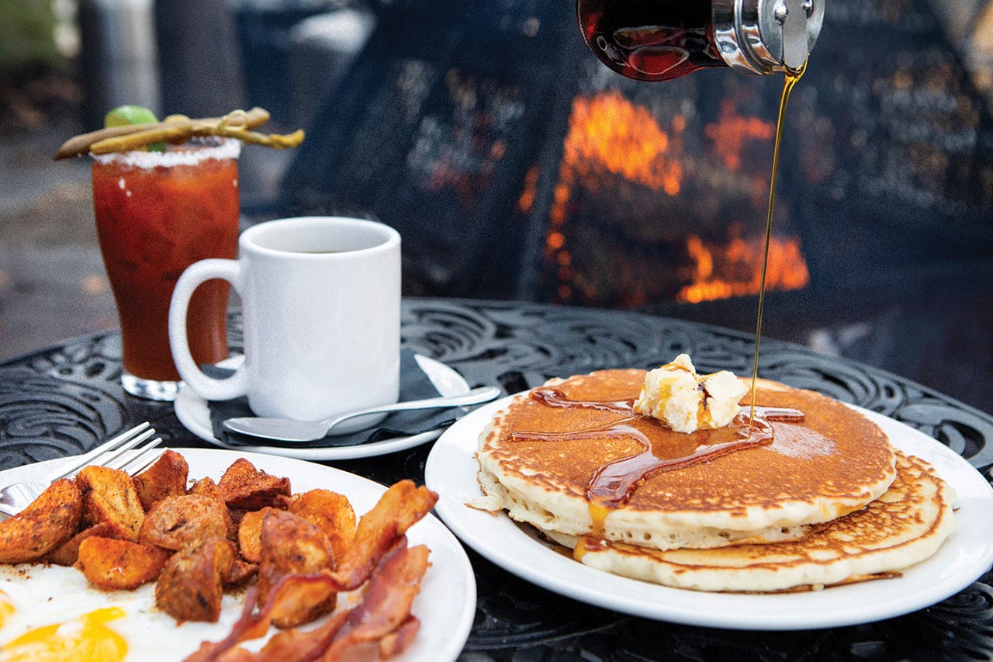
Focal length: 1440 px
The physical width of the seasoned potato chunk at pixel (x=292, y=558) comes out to 0.028 metres.
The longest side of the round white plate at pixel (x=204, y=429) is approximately 0.143 metres.
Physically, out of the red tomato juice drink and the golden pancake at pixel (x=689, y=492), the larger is the golden pancake.
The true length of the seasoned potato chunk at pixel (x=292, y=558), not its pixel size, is 0.043 metres.
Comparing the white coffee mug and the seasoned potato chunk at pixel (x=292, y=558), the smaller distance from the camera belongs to the seasoned potato chunk.
